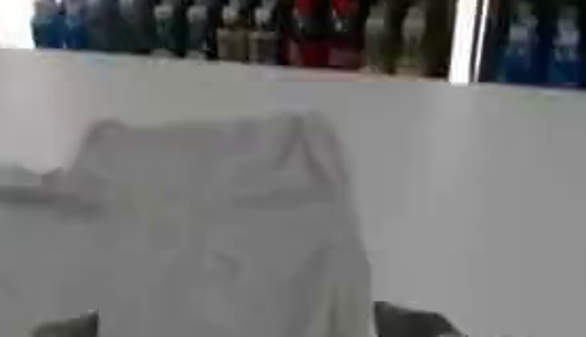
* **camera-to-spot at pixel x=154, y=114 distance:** 52 centimetres
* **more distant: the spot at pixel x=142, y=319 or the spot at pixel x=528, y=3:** the spot at pixel x=528, y=3
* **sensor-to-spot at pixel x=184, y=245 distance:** 39 centimetres
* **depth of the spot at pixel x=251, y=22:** 139 centimetres
